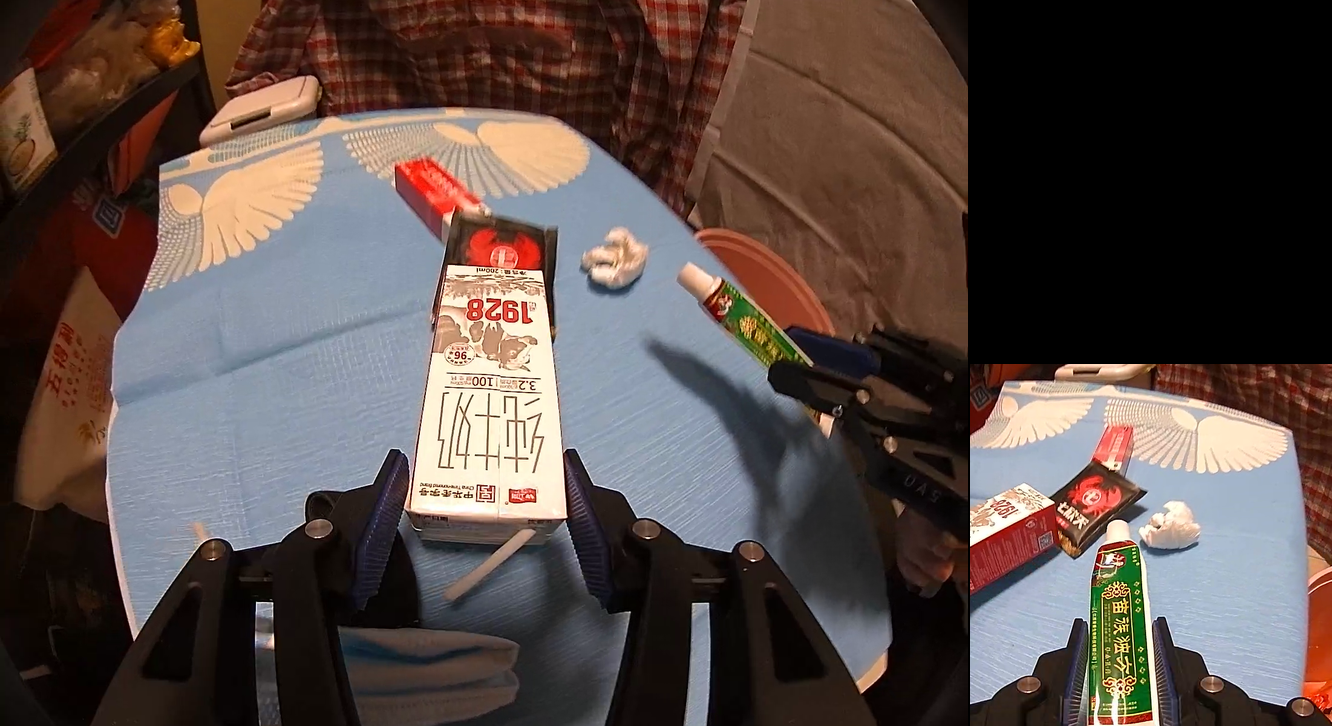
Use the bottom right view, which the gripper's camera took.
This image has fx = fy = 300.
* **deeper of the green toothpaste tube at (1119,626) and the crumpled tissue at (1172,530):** the crumpled tissue
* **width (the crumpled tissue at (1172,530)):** 4 cm
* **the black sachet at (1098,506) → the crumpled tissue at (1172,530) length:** 8 cm
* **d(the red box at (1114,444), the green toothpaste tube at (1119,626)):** 25 cm
